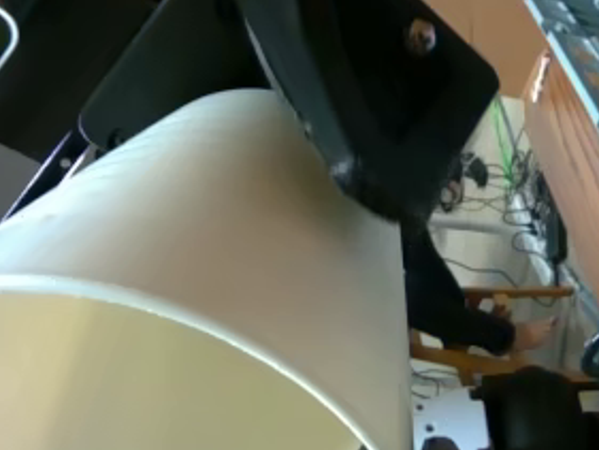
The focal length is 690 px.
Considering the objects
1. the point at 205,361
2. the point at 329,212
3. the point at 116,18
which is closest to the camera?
the point at 329,212

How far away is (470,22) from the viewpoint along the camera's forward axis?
0.89m

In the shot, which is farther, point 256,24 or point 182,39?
point 182,39

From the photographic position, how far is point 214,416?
0.13m

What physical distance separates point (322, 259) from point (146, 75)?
8.3cm

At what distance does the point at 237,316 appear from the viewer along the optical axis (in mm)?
72

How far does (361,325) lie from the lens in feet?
0.28

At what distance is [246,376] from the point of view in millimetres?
132

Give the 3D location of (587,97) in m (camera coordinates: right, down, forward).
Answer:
(0.226, -0.101, 0.515)

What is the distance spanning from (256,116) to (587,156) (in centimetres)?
66.9

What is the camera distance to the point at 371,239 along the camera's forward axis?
10.2 cm

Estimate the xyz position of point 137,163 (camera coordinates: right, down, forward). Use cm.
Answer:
(-2.1, -0.8, 9.8)

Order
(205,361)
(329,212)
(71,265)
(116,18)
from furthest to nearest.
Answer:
(116,18) > (205,361) > (329,212) > (71,265)

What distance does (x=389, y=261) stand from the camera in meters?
0.10

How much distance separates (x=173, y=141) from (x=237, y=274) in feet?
0.12

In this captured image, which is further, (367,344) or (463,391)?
(463,391)

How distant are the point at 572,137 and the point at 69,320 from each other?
725 mm

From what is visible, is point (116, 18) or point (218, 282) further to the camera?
point (116, 18)

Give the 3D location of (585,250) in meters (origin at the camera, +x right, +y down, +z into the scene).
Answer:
(0.296, 0.027, 0.682)

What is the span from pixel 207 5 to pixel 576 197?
651 millimetres

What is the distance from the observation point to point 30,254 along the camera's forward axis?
7.7 centimetres

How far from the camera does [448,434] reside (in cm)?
43.4

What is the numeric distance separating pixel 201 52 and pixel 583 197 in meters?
0.64
